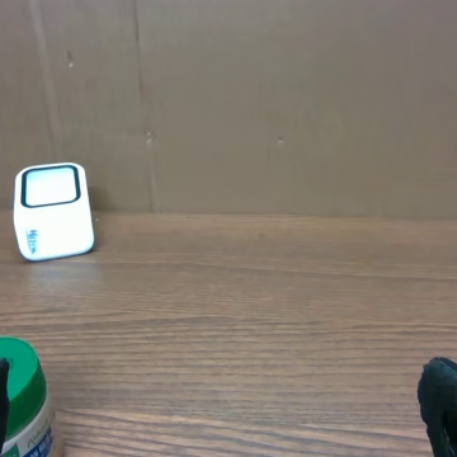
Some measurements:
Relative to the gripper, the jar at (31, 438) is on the left.
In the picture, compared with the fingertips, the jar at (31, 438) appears lower.
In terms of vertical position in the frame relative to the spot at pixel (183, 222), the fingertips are further down.
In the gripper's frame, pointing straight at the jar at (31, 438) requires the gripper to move down.
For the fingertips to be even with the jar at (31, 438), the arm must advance 8.8 centimetres.
